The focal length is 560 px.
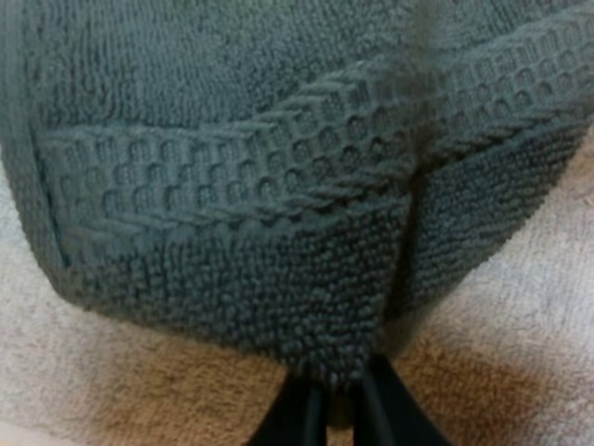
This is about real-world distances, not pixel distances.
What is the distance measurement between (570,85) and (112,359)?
0.435 feet

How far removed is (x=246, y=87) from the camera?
0.400 ft

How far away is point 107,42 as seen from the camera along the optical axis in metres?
0.127

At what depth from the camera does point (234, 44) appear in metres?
0.126

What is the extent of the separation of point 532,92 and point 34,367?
5.66 inches

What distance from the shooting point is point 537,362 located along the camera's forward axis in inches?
5.77

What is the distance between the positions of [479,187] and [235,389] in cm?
8.2

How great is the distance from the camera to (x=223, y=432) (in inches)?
6.04

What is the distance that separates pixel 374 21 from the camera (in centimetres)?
12.1

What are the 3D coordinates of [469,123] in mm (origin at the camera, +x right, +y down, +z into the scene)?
(37, -24, 127)

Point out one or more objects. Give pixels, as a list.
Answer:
- towel [277, 233]

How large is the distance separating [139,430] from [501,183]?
0.113 meters

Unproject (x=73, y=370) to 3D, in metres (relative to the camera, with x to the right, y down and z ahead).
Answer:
(-0.062, 0.037, 0.154)

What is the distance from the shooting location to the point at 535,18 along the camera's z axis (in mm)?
129

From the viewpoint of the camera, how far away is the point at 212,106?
122 millimetres

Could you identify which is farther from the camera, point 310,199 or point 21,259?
point 21,259

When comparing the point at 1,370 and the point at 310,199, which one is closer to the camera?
the point at 310,199
